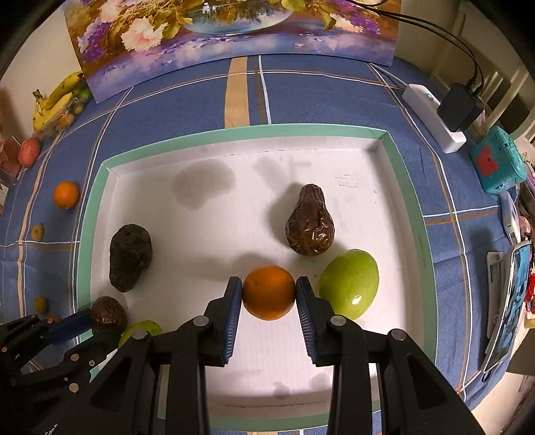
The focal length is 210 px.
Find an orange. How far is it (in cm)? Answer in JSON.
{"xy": [270, 291], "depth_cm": 11.2}
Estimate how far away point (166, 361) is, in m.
0.063
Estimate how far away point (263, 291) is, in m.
0.112
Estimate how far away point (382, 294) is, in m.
0.140
